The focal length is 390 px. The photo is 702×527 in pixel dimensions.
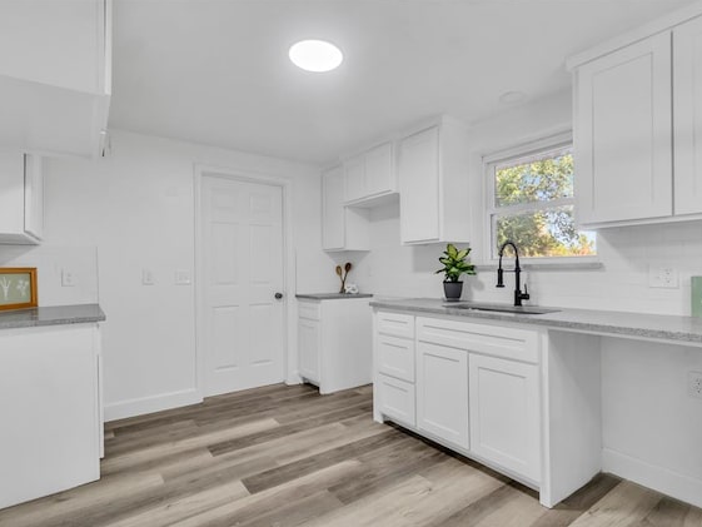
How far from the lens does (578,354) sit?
2076 mm

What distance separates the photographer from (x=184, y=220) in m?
3.50

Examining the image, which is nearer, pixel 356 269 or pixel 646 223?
pixel 646 223

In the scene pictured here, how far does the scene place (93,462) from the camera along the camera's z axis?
2173mm

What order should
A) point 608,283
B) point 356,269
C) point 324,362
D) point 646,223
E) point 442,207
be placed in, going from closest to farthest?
1. point 646,223
2. point 608,283
3. point 442,207
4. point 324,362
5. point 356,269

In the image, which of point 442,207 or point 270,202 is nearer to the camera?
point 442,207

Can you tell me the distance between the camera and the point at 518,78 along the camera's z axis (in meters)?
2.36

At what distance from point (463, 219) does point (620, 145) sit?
1.21 m

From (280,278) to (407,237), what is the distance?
1533 millimetres

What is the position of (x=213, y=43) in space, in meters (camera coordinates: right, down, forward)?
(-0.70, -1.12, 2.01)

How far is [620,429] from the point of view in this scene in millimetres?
2170

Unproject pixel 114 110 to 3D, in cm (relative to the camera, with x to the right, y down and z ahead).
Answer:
(-167, -108, 282)

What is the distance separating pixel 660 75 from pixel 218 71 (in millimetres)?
2271

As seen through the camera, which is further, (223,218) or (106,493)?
(223,218)

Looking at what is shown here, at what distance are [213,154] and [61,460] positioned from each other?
2559mm

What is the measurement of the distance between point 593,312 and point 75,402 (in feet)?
9.33

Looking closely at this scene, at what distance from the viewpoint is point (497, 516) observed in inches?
71.7

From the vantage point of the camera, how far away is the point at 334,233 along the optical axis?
4.09 meters

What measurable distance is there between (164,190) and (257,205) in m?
0.87

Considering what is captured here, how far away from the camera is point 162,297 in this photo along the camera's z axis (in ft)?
11.1

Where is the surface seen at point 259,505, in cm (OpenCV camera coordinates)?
(-45, 119, 196)

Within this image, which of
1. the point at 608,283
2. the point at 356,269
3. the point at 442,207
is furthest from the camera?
the point at 356,269

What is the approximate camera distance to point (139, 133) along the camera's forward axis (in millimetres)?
3272
